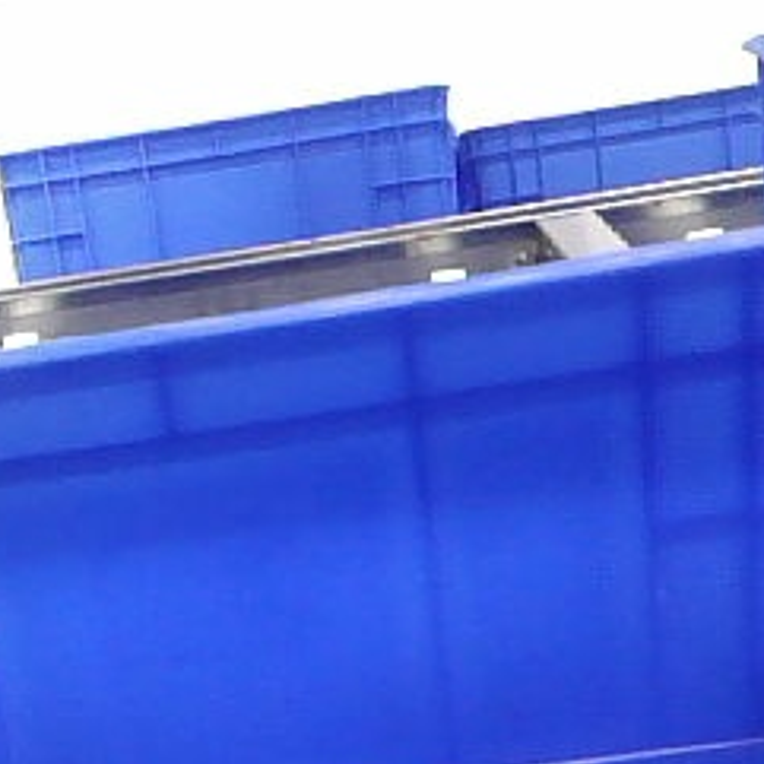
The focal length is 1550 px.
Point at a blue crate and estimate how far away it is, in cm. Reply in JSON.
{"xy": [353, 163], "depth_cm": 132.6}
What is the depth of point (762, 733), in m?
0.467
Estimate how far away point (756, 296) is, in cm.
41.7
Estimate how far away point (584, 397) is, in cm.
42.8
